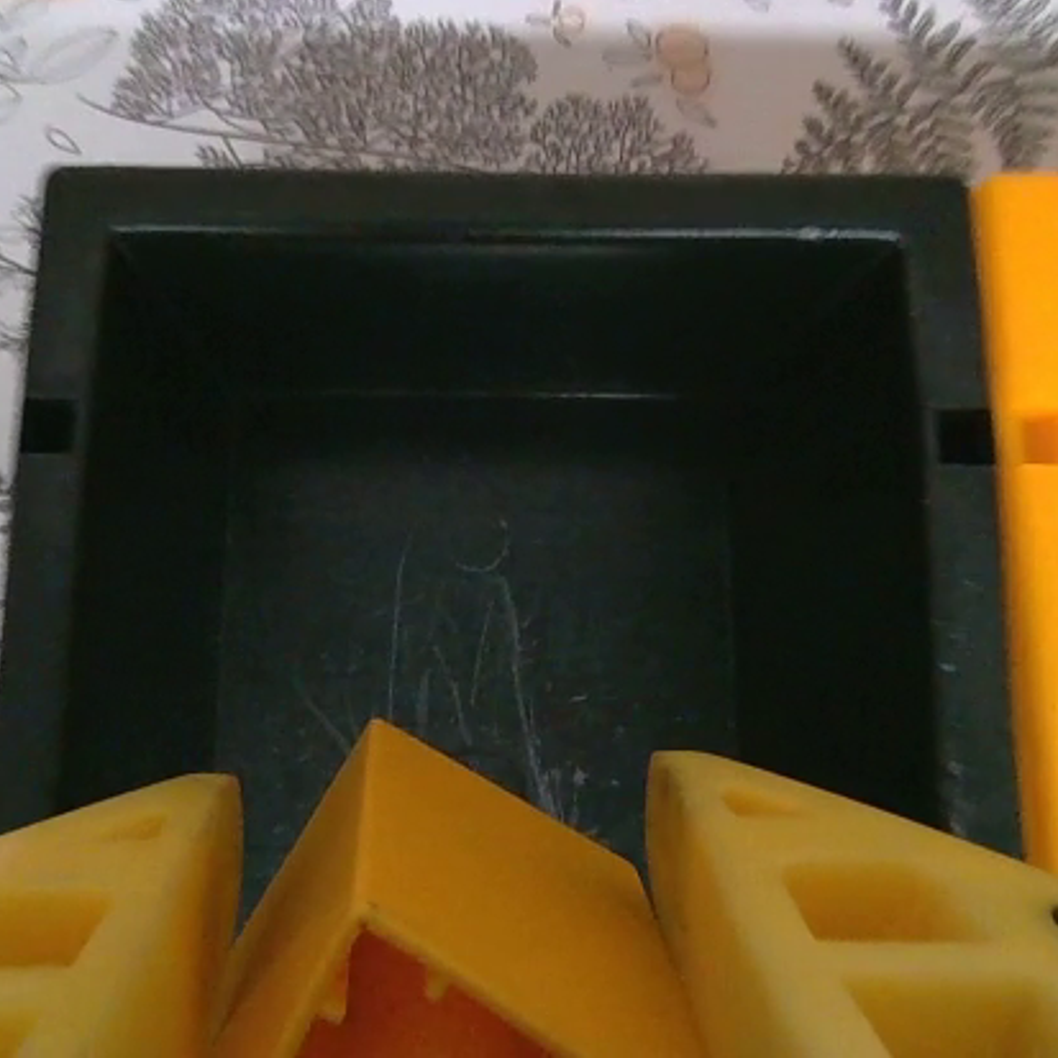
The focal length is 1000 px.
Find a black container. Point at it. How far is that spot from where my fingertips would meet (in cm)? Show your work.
Where the fingertips would meet: at (435, 810), depth ≈ 9.4 cm
Black container: at (564, 475), depth ≈ 19.6 cm
Ahead = object depth - fingertip depth = 19.6 - 9.4 = 10.2 cm
Right of the fingertips ≈ 2.7 cm
Down from the fingertips ≈ -2.8 cm
Distance = √(ahead² + right² + down²) = √(10.2² + 2.7² + (-2.8)²) = 10.9 cm
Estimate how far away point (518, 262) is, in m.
0.14
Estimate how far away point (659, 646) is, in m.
0.19
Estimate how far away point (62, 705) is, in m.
0.12
